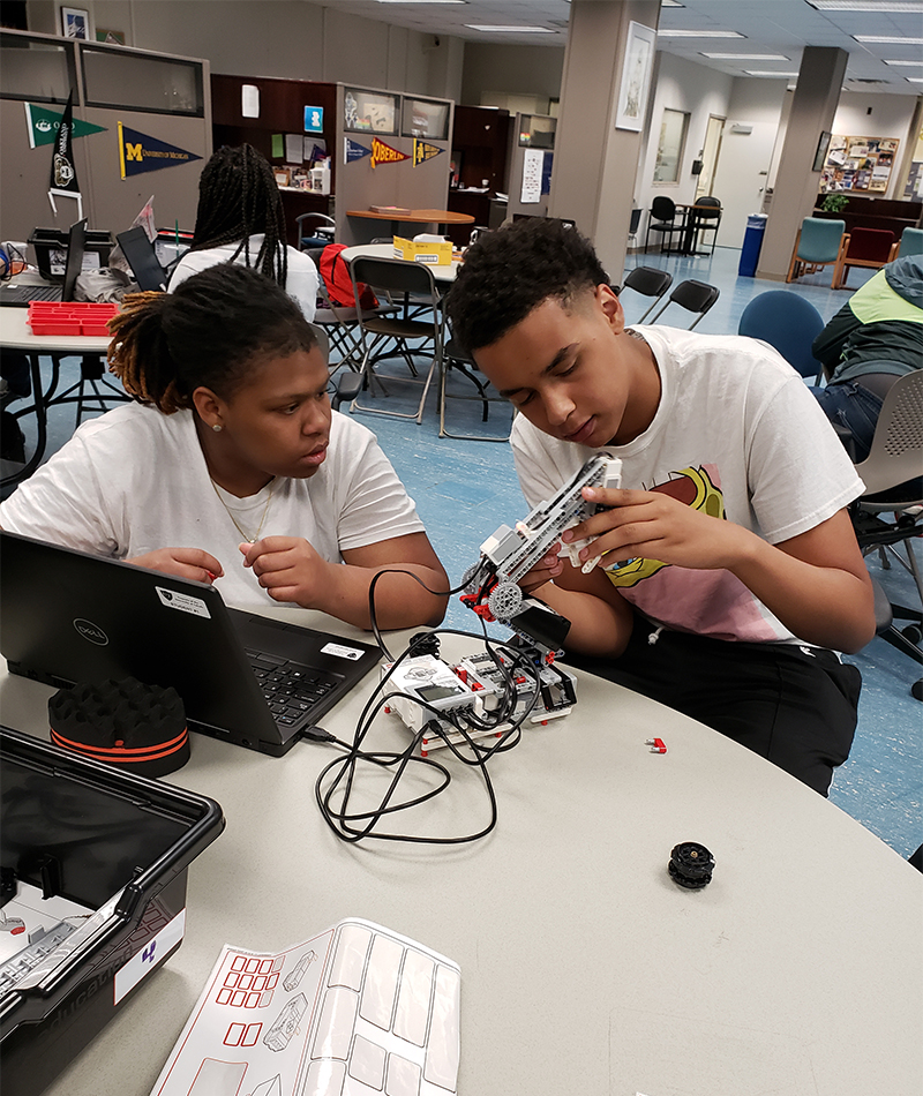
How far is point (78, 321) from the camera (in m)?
2.711
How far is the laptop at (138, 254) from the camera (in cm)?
323.2
